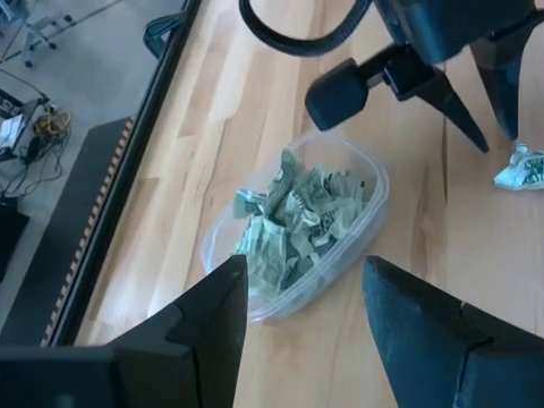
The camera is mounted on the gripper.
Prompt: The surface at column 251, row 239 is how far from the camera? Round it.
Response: Maybe 11 inches.

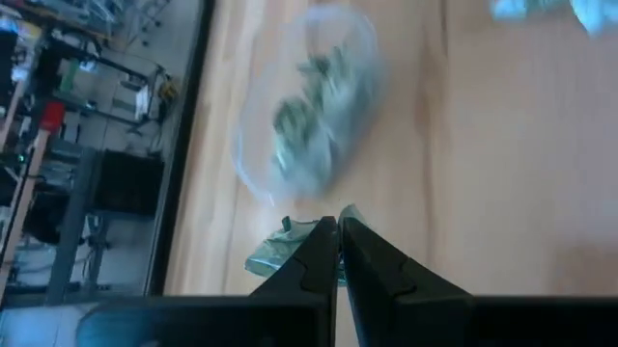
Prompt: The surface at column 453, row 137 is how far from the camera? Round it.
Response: Maybe 7 inches.

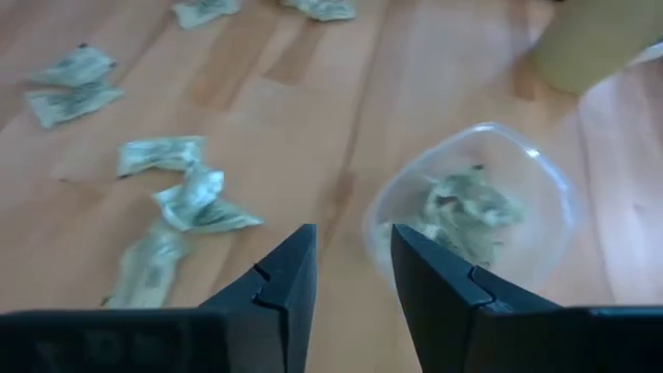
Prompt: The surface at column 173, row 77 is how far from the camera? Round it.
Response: Maybe 11 inches.

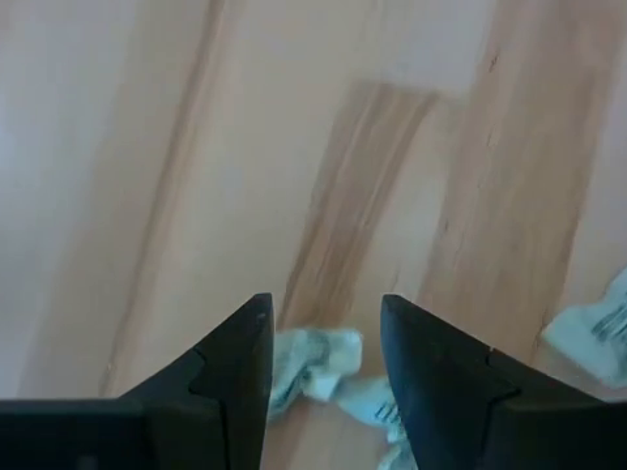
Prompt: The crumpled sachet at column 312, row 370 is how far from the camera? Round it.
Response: Maybe 5 inches.

